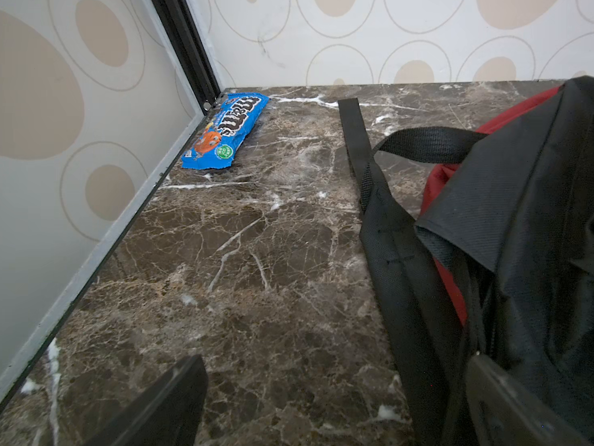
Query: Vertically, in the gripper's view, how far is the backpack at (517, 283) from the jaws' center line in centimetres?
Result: 0.4 centimetres up
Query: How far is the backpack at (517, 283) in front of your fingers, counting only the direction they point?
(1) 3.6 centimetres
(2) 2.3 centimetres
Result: (1)
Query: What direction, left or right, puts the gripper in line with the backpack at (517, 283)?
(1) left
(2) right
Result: (2)
